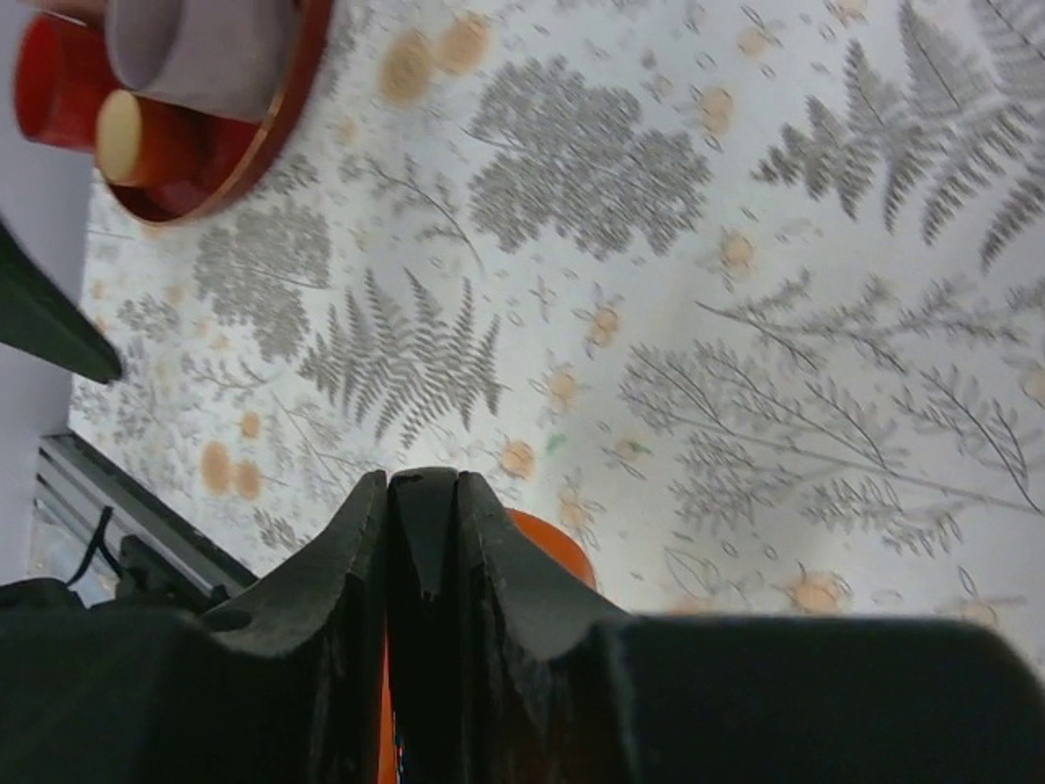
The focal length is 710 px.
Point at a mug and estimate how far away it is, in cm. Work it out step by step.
Pixel: (198, 49)
Endpoints: (111, 61), (284, 61)
Size in the image = 284 - 111 = 173 px
Physical size ≈ 10.3 cm
Distance from the camera = focal length * physical size / size in the image = 710 * 10.3 / 173 = 42.3 cm
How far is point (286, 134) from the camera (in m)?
0.447
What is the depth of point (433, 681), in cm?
11.0
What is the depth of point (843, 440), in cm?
25.3
